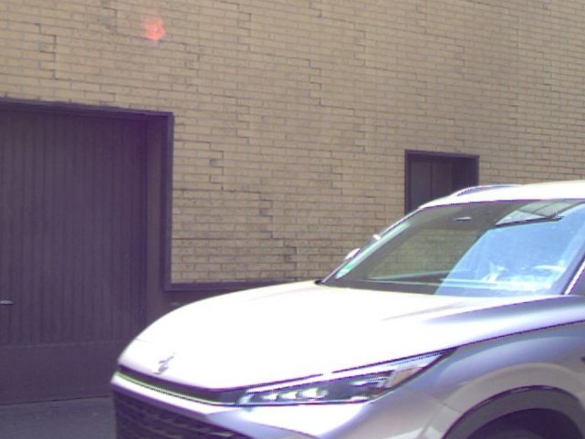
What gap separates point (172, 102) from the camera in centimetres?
691

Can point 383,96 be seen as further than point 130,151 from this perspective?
Yes

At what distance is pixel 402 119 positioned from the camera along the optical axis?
27.3ft

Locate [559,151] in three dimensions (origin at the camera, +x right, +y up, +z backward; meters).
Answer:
(2.70, 0.68, -9.60)

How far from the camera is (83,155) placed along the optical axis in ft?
22.5

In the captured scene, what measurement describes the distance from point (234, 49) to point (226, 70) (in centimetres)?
17

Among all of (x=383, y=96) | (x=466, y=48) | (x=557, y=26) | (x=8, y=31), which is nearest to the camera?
(x=8, y=31)

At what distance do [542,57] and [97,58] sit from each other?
4914 millimetres

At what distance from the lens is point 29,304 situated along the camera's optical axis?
6624 millimetres

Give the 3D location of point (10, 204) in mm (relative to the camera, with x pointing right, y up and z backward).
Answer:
(-2124, 100, -6554)

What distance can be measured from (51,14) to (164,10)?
96 centimetres

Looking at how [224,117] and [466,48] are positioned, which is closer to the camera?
[224,117]

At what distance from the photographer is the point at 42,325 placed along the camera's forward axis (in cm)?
665

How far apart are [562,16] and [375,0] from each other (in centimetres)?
255

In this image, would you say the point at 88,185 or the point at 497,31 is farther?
the point at 497,31

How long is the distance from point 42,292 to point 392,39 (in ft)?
12.6

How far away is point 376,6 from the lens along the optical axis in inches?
319

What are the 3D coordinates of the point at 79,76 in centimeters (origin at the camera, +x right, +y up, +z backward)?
(-158, 102, -646)

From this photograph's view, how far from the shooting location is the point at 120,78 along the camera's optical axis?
6.64 m

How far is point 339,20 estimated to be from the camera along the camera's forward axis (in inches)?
310

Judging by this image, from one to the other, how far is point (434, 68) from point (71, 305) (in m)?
4.01

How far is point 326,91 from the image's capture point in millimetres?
7907

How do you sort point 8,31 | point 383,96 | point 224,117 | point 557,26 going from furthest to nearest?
1. point 557,26
2. point 383,96
3. point 224,117
4. point 8,31
